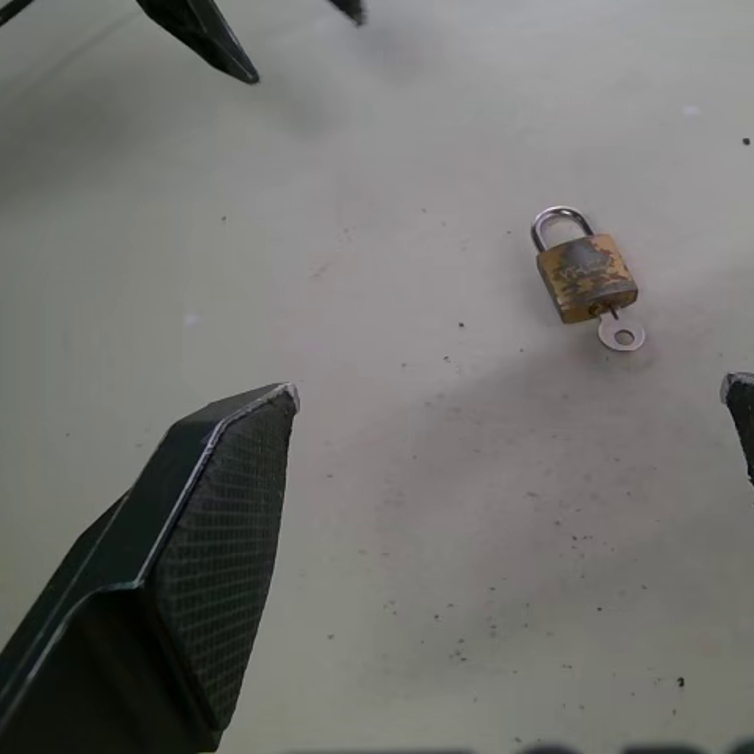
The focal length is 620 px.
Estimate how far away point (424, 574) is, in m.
0.155
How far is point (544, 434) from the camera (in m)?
0.173
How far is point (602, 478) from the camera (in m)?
0.163
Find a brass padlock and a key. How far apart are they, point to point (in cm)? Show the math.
Brass padlock: at (586, 274), depth ≈ 19.0 cm
Key: at (619, 332), depth ≈ 18.7 cm
Difference across the image ≈ 2.0 cm
Depth difference = 19.0 − 18.7 = 0.3 cm
Distance = √(difference across the image² + depth difference²) = √(2.0² + 0.3²) = 2.0 cm
